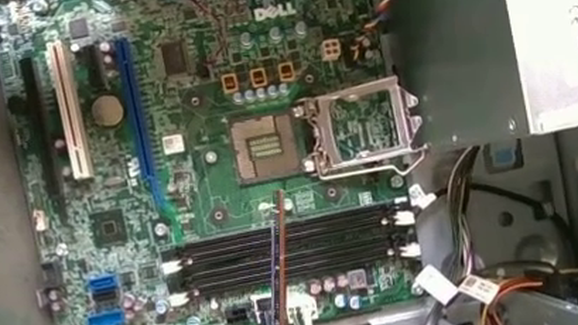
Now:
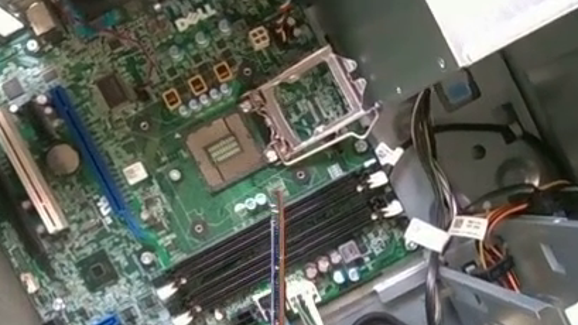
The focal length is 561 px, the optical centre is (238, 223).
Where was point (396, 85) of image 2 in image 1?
[453, 133]
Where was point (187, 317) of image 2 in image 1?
[183, 297]
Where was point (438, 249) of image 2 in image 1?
[444, 301]
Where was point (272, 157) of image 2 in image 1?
[309, 167]
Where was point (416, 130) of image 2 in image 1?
[453, 182]
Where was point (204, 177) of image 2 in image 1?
[238, 167]
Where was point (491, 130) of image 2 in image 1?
[523, 202]
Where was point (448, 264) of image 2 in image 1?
[447, 319]
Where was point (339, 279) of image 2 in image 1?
[340, 302]
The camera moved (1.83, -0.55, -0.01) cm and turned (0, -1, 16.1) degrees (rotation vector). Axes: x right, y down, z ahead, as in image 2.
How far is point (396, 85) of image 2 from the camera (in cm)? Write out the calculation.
In image 1: (453, 133)
Lens distortion: small
Corrected for the turn = (453, 133) rotated by (0, 1, -16.1) degrees = (430, 75)
Disparity in x = 430 - 396 = 34 px
Pixels from centre = 430 - 238 = 192 px
Depth = (focal length * move right - pixels from centre * move ahead) / disparity = (561 * 1.83 - 192 * (-0.01)) / 34 = (1026.63 - (-1.92)) / 34 = 1028.55 / 34 = 30.3 cm
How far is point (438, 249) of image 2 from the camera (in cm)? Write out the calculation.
In image 1: (444, 301)
Lens distortion: small
Corrected for the turn = (444, 301) rotated by (0, 1, -16.1) degrees = (469, 240)
Disparity in x = 469 - 438 = 31 px
Pixels from centre = 469 - 238 = 231 px
Depth = (focal length * move right - pixels from centre * move ahead) / disparity = (561 * 1.83 - 231 * (-0.01)) / 31 = (1026.63 - (-2.31)) / 31 = 1028.94 / 31 = 33.2 cm
